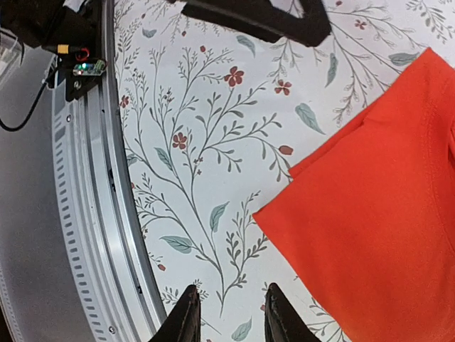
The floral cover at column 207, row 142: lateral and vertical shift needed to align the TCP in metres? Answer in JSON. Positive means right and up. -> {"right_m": -0.019, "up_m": 0.019}
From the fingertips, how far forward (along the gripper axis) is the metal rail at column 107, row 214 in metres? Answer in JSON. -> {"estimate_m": 0.135}
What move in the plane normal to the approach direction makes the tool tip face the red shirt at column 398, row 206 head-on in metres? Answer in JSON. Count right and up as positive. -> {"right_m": 0.115, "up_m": 0.006}
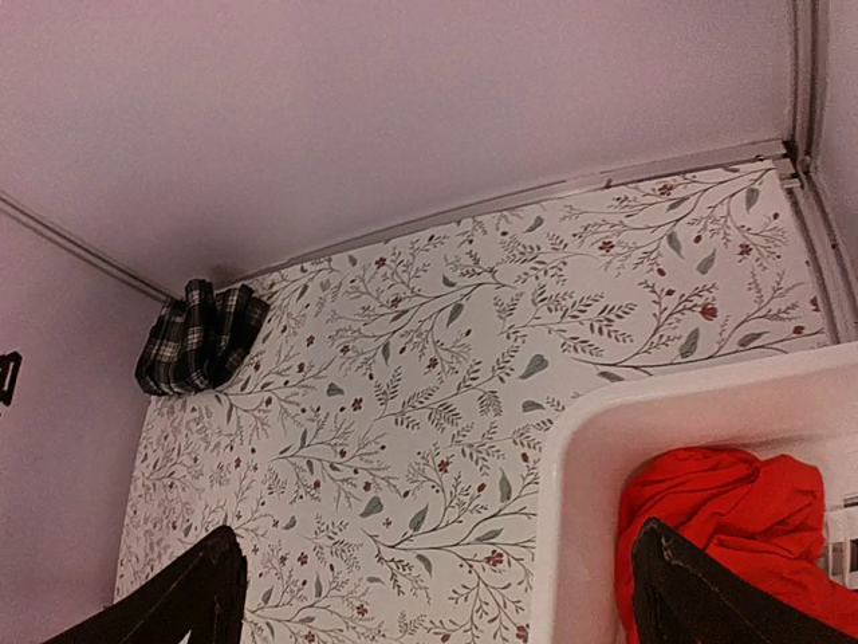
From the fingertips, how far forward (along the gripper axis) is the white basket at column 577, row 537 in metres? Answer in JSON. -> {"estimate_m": 0.084}
